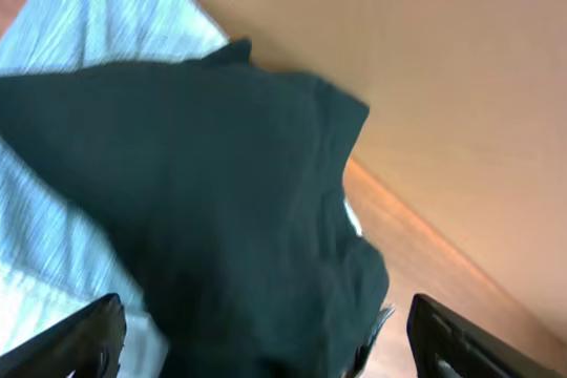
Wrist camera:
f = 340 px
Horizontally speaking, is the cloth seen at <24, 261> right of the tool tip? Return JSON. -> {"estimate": false}
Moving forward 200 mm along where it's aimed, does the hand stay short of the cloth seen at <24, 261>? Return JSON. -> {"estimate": false}
